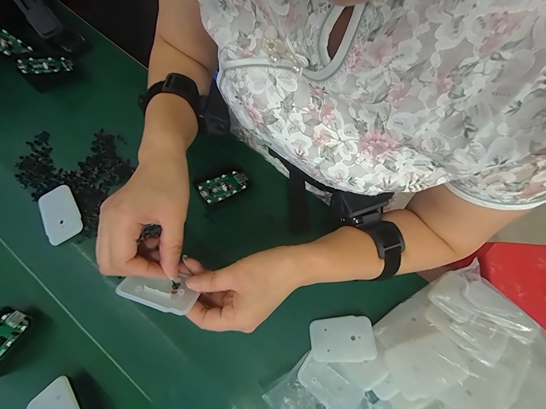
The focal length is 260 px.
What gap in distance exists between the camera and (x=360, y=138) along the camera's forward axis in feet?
0.725

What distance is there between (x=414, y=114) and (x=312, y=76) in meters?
0.081

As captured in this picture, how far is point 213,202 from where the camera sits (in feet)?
1.031

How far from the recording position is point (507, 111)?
152 mm

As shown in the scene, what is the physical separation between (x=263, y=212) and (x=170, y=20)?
0.253m

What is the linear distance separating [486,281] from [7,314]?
535 mm

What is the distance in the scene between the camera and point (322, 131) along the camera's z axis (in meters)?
0.231

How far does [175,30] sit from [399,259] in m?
0.362

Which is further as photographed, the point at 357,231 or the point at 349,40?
the point at 357,231

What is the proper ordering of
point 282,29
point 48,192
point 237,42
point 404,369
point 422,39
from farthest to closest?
point 48,192
point 404,369
point 237,42
point 282,29
point 422,39

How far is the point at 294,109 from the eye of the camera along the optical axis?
9.20 inches

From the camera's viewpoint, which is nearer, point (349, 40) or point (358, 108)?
point (349, 40)

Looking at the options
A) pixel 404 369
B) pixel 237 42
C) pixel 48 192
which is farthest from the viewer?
pixel 48 192

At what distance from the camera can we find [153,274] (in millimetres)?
225

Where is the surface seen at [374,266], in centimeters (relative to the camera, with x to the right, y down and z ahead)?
(10.4, 6.4, 26.2)

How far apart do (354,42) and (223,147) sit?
240mm

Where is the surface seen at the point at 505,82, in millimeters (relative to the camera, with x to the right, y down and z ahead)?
(135, -71, 148)

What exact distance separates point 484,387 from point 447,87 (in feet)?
0.903

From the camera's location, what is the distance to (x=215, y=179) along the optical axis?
0.329 m

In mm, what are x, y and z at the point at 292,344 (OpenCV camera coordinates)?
(23, 161, 295)

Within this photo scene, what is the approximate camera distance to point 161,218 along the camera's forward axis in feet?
0.734

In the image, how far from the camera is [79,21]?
41.4cm

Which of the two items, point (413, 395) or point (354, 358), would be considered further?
point (354, 358)
